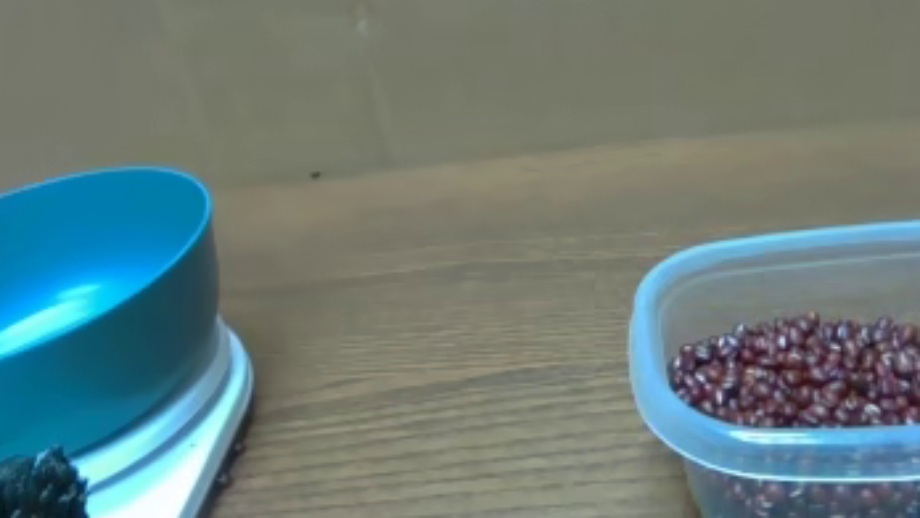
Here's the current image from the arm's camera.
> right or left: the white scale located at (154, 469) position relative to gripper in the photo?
left
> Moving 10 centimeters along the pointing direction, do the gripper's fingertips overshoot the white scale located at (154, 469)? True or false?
false
